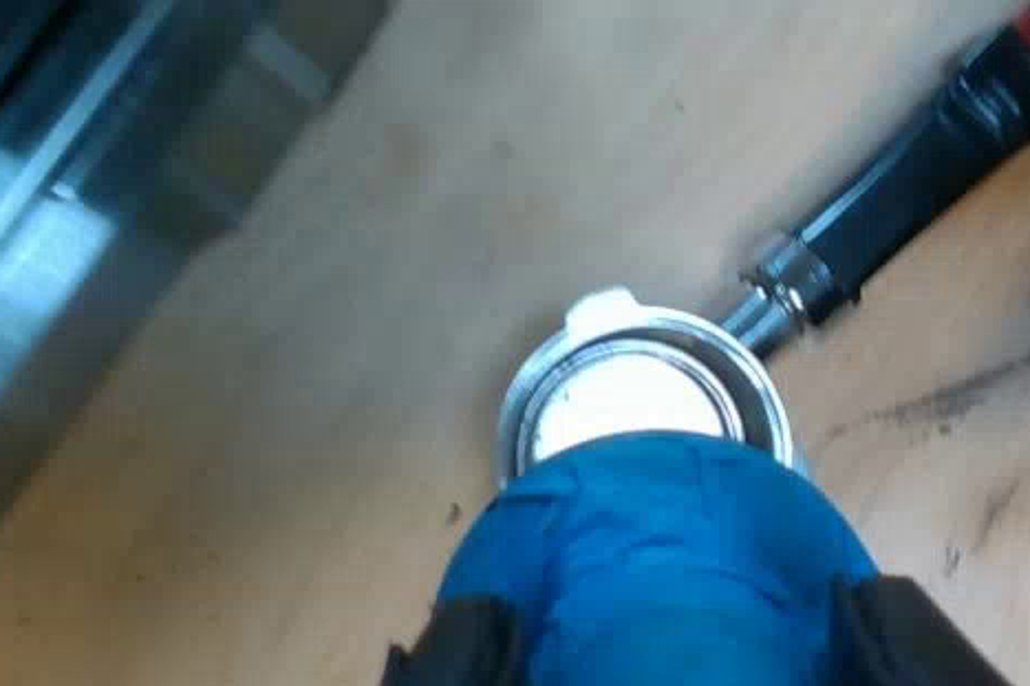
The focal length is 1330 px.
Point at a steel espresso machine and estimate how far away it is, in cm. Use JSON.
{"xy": [60, 129], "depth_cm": 22.9}
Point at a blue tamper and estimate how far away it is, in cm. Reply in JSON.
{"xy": [669, 567], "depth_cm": 12.7}
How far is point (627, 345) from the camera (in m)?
0.275
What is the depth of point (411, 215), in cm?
29.7
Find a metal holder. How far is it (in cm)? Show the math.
Position in the image: (647, 393)
Opposite edges: (508, 391), (765, 374)
Apparent span = √((765 − 508)² + (391 − 374)²) = 258 px
Actual span ≈ 5.3 cm
Depth = focal length × actual span / apparent span = 1330 × 5.3 / 258 = 27.3 cm
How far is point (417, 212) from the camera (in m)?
0.297
